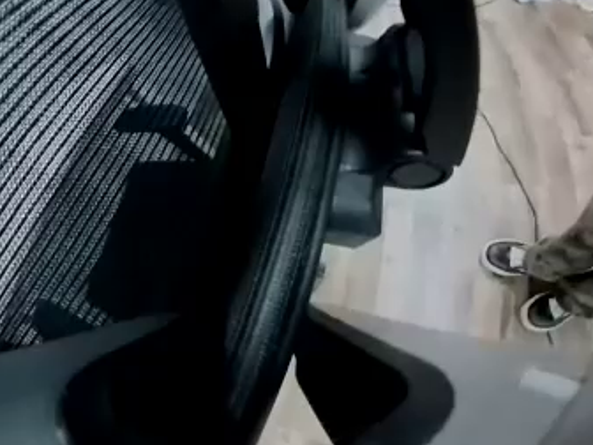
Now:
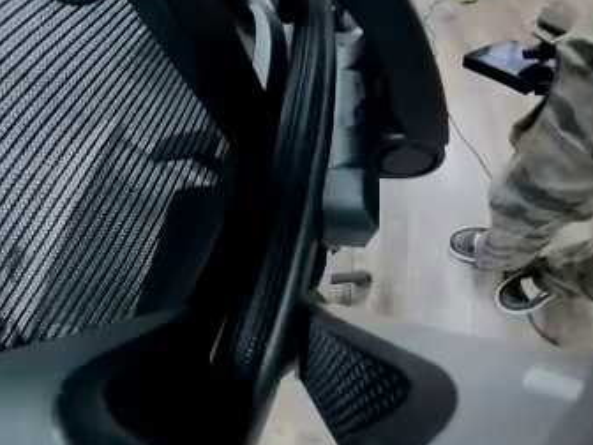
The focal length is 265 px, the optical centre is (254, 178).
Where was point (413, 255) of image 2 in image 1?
[446, 262]
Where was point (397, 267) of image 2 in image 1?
[429, 273]
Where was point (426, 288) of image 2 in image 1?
[456, 298]
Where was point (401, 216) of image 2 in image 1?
[436, 219]
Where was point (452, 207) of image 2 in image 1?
[487, 217]
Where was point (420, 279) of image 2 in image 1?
[451, 288]
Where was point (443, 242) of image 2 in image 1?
[477, 252]
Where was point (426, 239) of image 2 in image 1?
[459, 247]
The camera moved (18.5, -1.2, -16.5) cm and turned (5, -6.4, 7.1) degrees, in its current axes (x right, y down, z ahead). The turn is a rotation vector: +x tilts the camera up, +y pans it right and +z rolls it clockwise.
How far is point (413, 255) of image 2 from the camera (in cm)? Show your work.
Same point in image 1: (446, 262)
Lens distortion: too large to triangulate
Depth ≈ 77.9 cm
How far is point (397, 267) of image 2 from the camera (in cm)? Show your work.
Same point in image 1: (429, 273)
Lens distortion: too large to triangulate
Depth ≈ 79.2 cm
